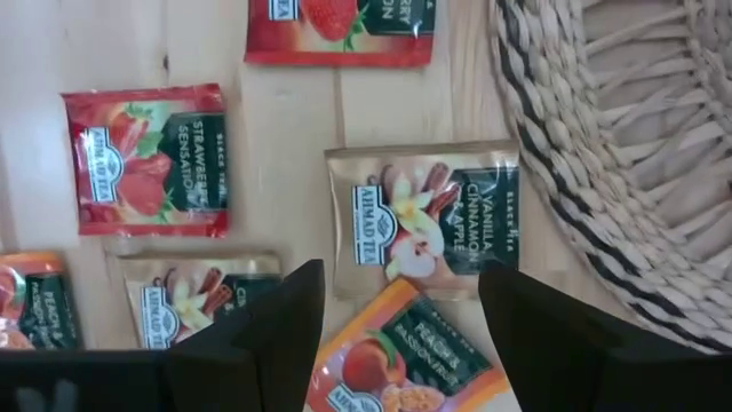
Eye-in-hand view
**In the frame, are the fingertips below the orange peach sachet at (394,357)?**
No.

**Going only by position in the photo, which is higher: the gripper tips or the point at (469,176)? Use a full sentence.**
In the photo, the point at (469,176) appears higher than the gripper tips.

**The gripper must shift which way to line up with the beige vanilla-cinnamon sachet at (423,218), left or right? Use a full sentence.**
The side of the gripper that the beige vanilla-cinnamon sachet at (423,218) is on is the right.

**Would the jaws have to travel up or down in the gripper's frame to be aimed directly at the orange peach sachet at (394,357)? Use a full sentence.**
To aim directly at the orange peach sachet at (394,357), the end effector must shift, in its own frame, down.

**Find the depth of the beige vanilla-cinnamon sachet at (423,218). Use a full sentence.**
The beige vanilla-cinnamon sachet at (423,218) has a depth from the camera of 154 mm.

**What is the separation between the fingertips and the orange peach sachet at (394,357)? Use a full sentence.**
The Euclidean distance from the gripper fingertips to the orange peach sachet at (394,357) is 70 mm.

